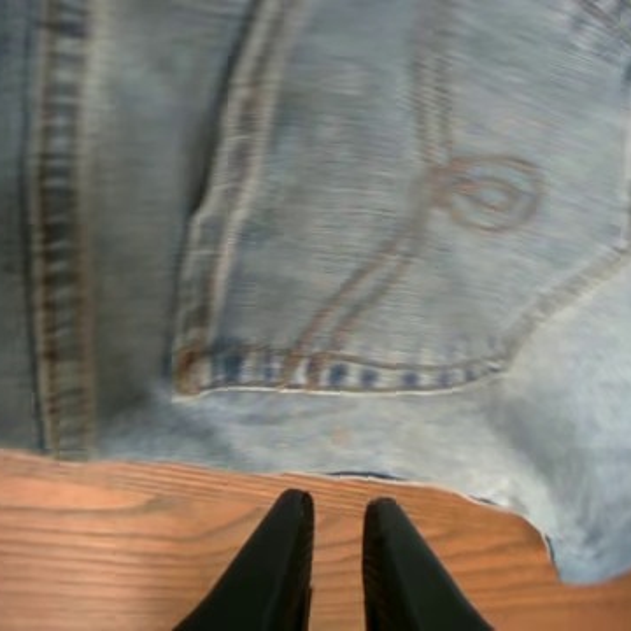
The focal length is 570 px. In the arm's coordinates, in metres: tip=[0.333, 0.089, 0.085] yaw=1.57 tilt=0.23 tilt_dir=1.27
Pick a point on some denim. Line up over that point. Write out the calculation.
Denim: at (454, 244)
Going straight down, the gripper lands at: (272, 273)
Error right in the image ≈ 0.060 m
Error up in the image ≈ 0.004 m
Image right, in the arm's axes = (cos(yaw), sin(yaw)) = (cos(1.57), sin(1.57)) = (0.001, 1.000)
Image up, in the arm's axes = (-sin(yaw), cos(yaw)) = (-1.000, 0.001)
Move = error right · image right + error up · image up = 0.060 · (0.001, 1.000) + 0.004 · (-1.000, 0.001) = (-0.004, 0.060) m
Target = tip + move = (0.333, 0.089) + (-0.004, 0.060) = (0.329, 0.149) m
Length of the move = √((-0.004)² + 0.060²) = 0.060 m
Lined up before the move (within 0.02 m)? 0.060 ≥ 0.02, so no
